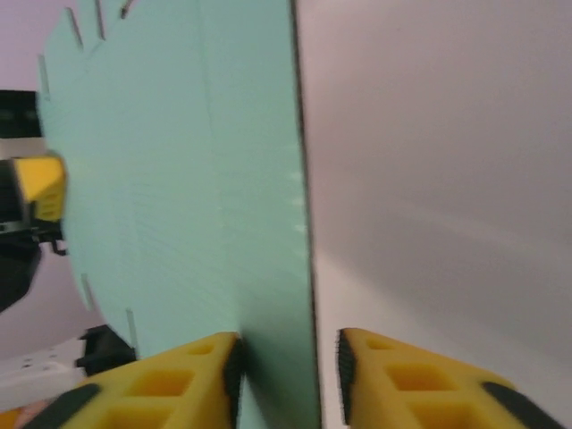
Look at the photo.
[INFO] camera-to-spot at pixel (240, 339) distance (m): 0.095
[INFO] distance camera to the spot at pixel (320, 251) (m): 0.383
[INFO] distance from camera to the spot at pixel (330, 89) (m): 0.486
[INFO] the spot at pixel (559, 301)/the spot at pixel (179, 364) closer to camera: spot at pixel (179, 364)
